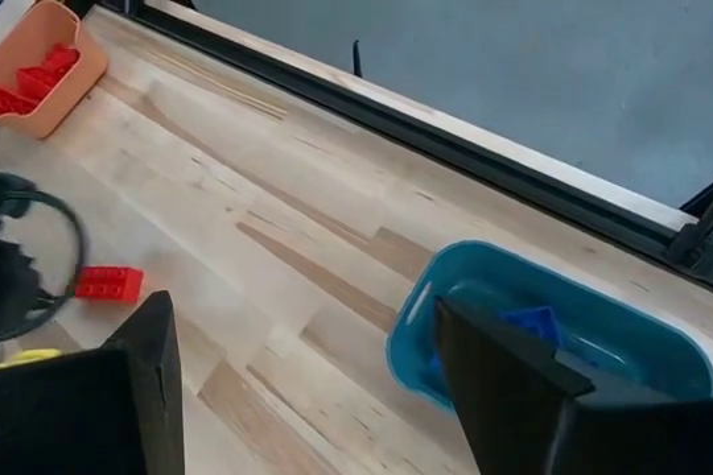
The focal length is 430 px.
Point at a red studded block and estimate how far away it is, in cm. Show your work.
Pixel: (110, 283)
Edge pixels: (108, 299), (110, 267)
Size in the image = √((110 − 108)² + (299 − 267)²) = 32 px
Actual size ≈ 3.0 cm
Distance from the camera = focal length × actual size ÷ size in the image = 430 × 3.0 ÷ 32 = 40.3 cm
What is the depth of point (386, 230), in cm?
35.4
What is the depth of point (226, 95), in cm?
45.4
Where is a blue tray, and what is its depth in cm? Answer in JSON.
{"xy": [614, 337], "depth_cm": 26.5}
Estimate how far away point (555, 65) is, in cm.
125.8
